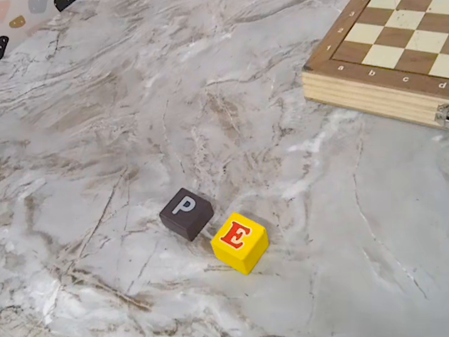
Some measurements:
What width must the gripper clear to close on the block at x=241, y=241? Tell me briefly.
It measures about 3.3 cm.
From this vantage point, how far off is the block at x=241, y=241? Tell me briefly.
Roughly 28.6 cm from the viewpoint.
